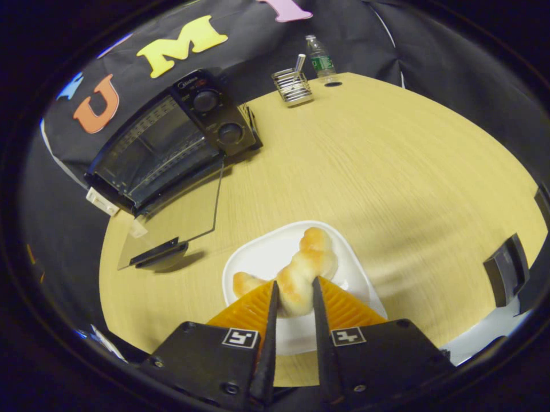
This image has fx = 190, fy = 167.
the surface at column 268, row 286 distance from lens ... 12.8 centimetres
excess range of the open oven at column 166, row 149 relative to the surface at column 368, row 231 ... 18.6 centimetres
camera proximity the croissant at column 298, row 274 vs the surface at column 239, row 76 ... the croissant at column 298, row 274
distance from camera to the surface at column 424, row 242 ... 12.0 centimetres
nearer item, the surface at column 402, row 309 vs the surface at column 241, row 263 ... the surface at column 402, row 309
